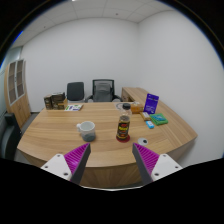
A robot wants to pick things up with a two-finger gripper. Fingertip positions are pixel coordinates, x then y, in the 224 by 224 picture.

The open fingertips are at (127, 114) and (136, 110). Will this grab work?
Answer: No

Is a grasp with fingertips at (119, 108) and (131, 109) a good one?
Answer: Yes

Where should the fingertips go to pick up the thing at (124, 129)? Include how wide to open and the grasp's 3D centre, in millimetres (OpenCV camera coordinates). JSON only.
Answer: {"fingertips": [[119, 110], [131, 109]], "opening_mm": 71, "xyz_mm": [69, -10, 452]}

